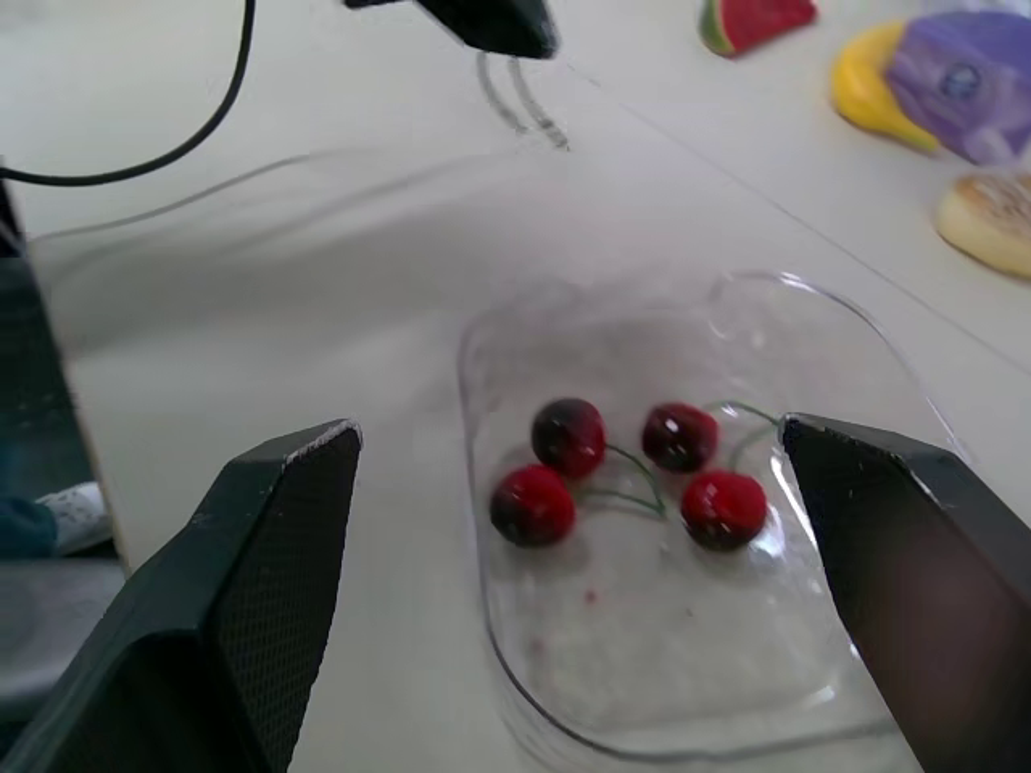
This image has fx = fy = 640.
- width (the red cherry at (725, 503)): 0.030 m
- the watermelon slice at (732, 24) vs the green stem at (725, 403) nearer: The green stem
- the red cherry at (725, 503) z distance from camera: 0.229 m
